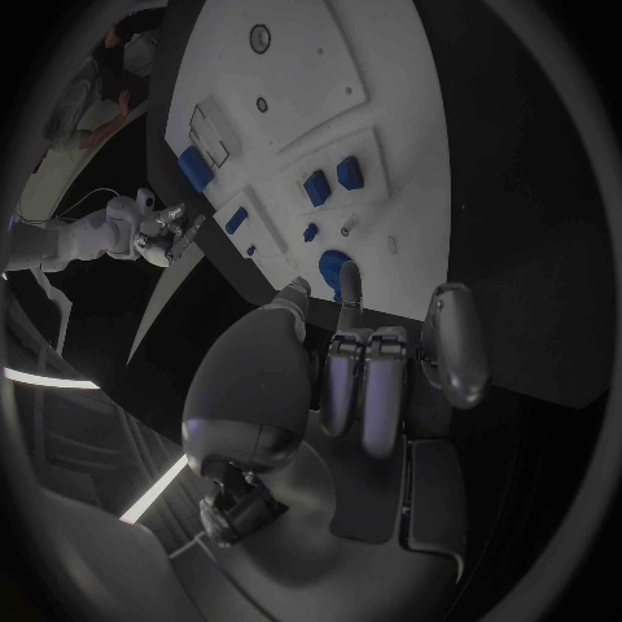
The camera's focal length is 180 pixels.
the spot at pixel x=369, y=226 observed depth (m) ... 0.17
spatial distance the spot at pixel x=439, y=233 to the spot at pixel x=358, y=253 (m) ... 0.10
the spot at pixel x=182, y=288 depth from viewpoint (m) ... 0.99
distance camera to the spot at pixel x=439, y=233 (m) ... 0.13
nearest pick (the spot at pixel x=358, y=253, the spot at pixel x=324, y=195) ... spot at pixel x=324, y=195
